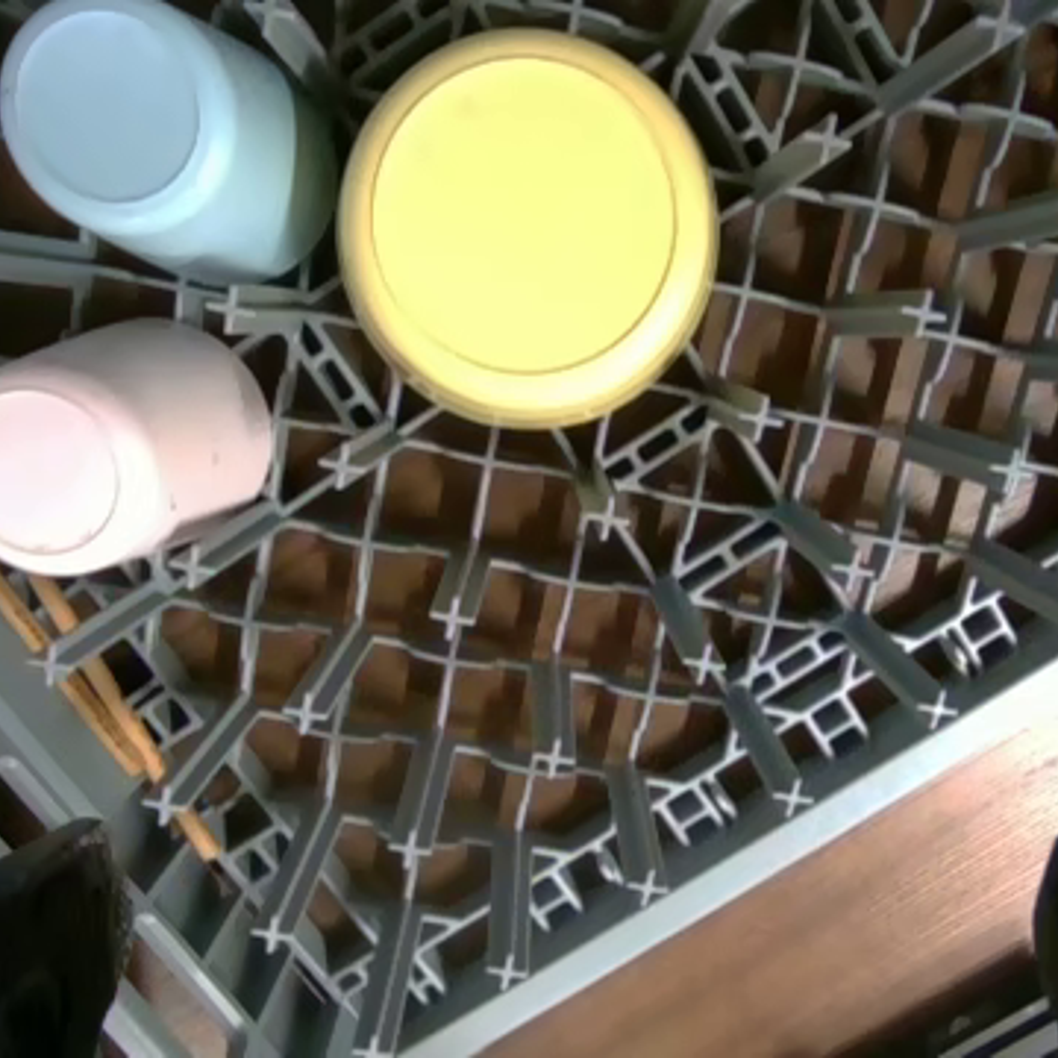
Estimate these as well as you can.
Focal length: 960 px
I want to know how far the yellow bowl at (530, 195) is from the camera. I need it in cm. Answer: The yellow bowl at (530, 195) sits about 25.3 cm away.
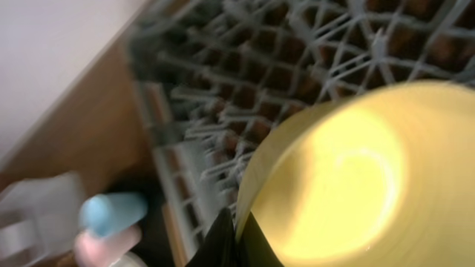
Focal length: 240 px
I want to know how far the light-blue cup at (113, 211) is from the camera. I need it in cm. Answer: The light-blue cup at (113, 211) sits about 42.0 cm away.
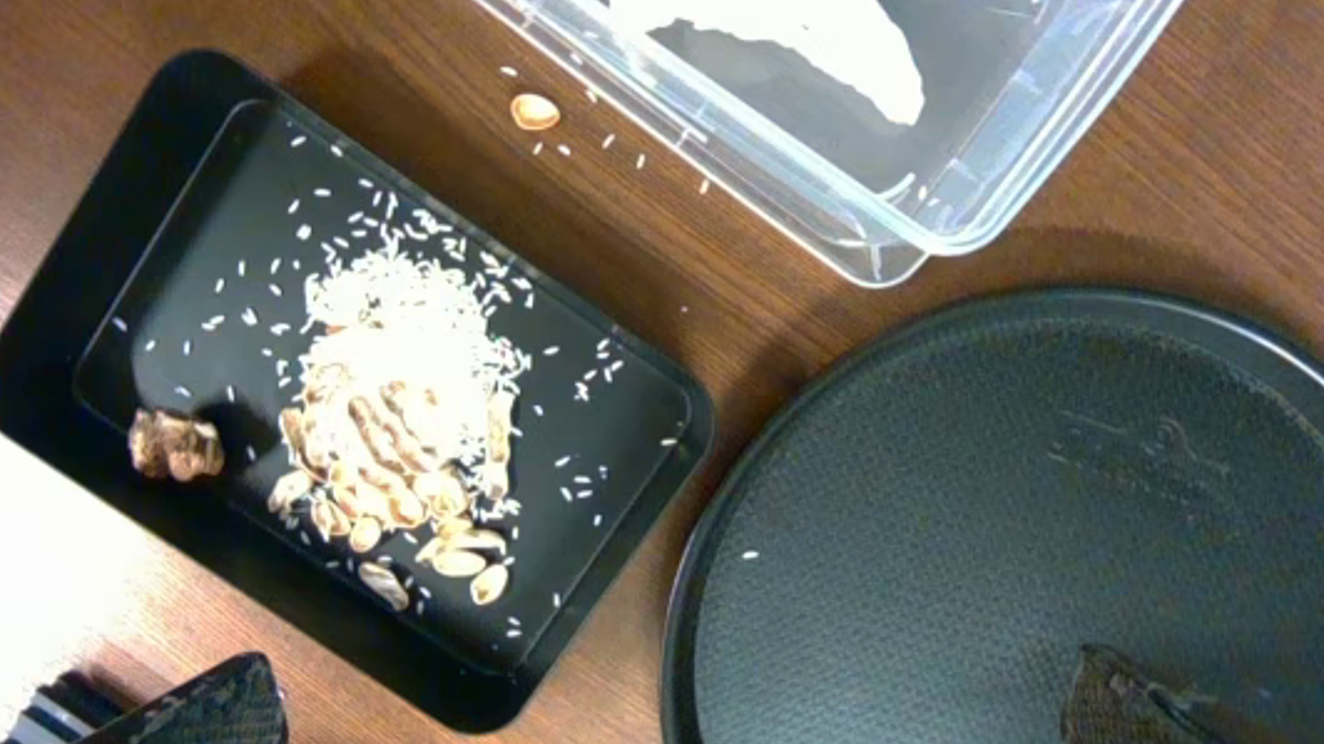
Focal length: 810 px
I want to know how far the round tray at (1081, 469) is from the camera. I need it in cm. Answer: The round tray at (1081, 469) sits about 37.6 cm away.
